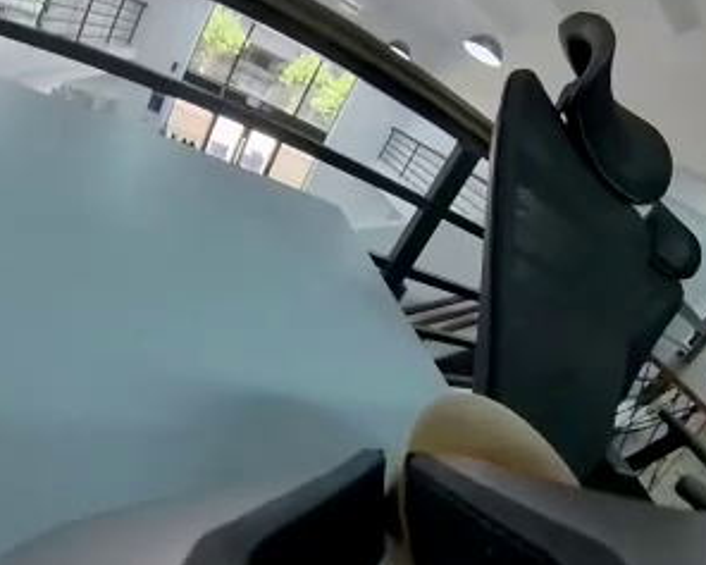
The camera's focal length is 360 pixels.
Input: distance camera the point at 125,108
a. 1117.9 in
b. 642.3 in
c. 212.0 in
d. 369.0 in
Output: c
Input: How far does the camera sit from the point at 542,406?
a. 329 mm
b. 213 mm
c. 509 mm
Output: a
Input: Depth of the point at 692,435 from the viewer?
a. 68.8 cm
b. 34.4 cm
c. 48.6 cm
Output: a
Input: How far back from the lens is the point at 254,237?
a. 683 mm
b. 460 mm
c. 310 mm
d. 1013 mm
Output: c
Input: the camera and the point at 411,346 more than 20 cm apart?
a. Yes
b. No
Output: a
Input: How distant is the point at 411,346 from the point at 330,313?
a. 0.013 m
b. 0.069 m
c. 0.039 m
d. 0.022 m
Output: b
